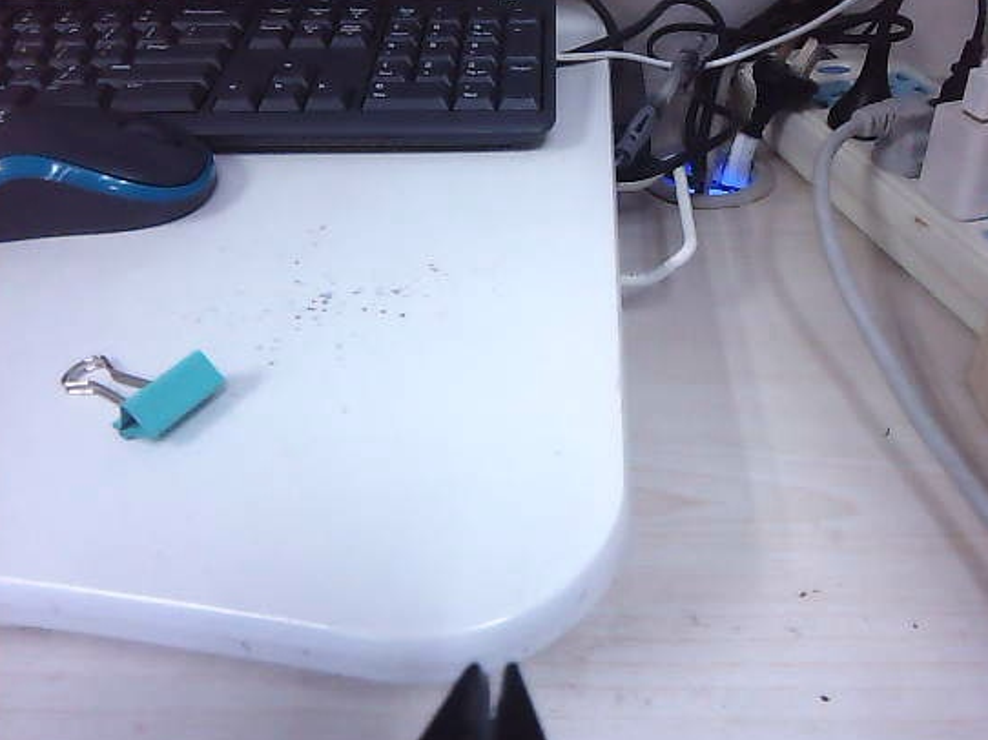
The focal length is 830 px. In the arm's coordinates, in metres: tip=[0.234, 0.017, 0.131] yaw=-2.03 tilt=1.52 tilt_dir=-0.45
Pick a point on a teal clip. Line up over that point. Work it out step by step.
Teal clip: at (159, 392)
Going straight down, the gripper lands: below the image
Gap right in the image ≈ -0.105 m
Gap up in the image ≈ 0.116 m
Image right, in the arm's axes = (cos(yaw), sin(yaw)) = (cos(-2.03), sin(-2.03)) = (-0.443, -0.896)
Image up, in the arm's axes = (-sin(yaw), cos(yaw)) = (0.896, -0.443)
Move = gap right × image right + gap up × image up = -0.105 × (-0.443, -0.896) + 0.116 × (0.896, -0.443) = (0.150, 0.043) m
Target = tip + move = (0.234, 0.017) + (0.150, 0.043) = (0.384, 0.060) m
Length of the move = √(0.150² + 0.043²) = 0.156 m
Lined up before moving (within 0.02 m)? 0.156 ≥ 0.02, so no
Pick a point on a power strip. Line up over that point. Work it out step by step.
Power strip: at (914, 194)
Going straight down, the gripper lands: below the image
Gap right in the image ≈ 0.157 m
Gap up in the image ≈ 0.307 m
Image right, in the arm's axes = (cos(yaw), sin(yaw)) = (cos(-2.03), sin(-2.03)) = (-0.443, -0.896)
Image up, in the arm's axes = (-sin(yaw), cos(yaw)) = (0.896, -0.443)
Move = gap right × image right + gap up × image up = 0.157 × (-0.443, -0.896) + 0.307 × (0.896, -0.443) = (0.206, -0.277) m
Target = tip + move = (0.234, 0.017) + (0.206, -0.277) = (0.440, -0.260) m
Length of the move = √(0.206² + (-0.277)²) = 0.345 m
Lined up before moving (within 0.02 m)? 0.345 ≥ 0.02, so no
